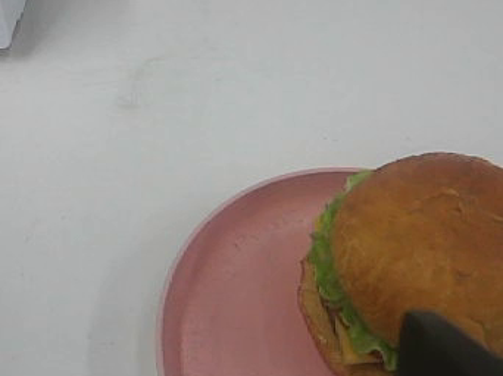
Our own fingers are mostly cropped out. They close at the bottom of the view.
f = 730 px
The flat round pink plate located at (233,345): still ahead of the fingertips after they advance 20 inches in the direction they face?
no
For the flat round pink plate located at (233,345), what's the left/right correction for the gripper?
right 0.03 metres
